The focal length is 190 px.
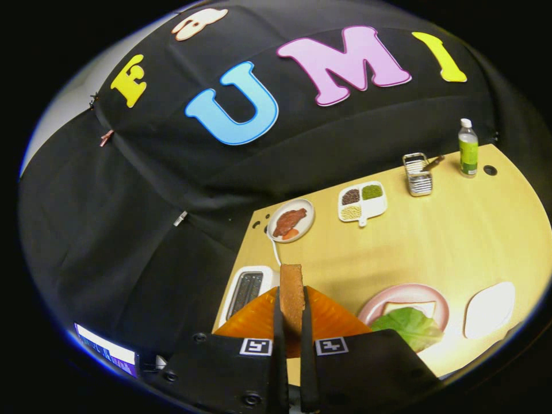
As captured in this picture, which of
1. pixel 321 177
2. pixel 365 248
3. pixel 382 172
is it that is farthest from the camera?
pixel 321 177

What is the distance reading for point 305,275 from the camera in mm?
500

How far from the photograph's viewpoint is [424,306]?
22.3 centimetres

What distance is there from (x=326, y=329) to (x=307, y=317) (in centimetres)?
1.7

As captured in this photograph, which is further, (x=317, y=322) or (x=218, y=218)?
(x=218, y=218)

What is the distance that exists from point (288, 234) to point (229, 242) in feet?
1.910

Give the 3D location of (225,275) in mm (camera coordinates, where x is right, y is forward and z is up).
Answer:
(-304, 1017, -453)

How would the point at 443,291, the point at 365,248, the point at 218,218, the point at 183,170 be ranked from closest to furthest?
1. the point at 443,291
2. the point at 365,248
3. the point at 183,170
4. the point at 218,218

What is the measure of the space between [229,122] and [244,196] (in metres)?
0.428

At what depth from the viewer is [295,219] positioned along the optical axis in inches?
26.90

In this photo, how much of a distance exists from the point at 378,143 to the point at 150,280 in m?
1.179

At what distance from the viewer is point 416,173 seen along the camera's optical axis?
41.5 centimetres

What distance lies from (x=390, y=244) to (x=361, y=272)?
11.3 cm

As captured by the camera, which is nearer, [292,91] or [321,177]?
[292,91]

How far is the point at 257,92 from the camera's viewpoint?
50.4 cm

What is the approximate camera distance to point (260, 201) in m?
0.927

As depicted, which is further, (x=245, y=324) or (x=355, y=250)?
(x=355, y=250)

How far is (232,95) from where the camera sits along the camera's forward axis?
52.2 cm

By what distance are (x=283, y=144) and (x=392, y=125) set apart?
1.282 feet

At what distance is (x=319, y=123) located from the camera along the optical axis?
553 millimetres

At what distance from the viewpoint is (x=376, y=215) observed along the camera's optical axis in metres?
0.497

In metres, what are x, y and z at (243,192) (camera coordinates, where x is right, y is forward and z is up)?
(-0.156, 0.890, 0.081)

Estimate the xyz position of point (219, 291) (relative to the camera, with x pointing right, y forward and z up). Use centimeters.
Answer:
(-33.2, 94.3, -54.7)
